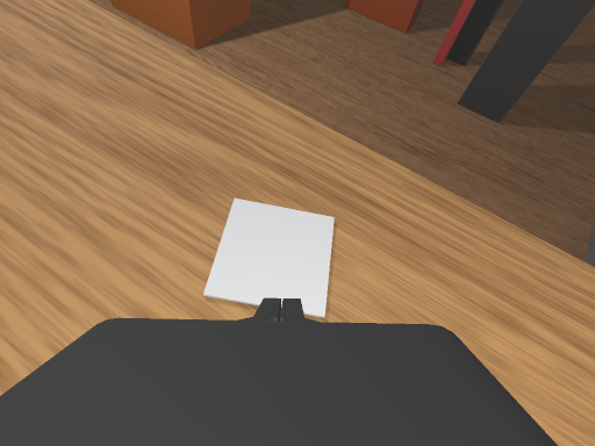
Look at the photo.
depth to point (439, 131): 1.7 m
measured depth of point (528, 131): 1.8 m
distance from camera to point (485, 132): 1.8 m
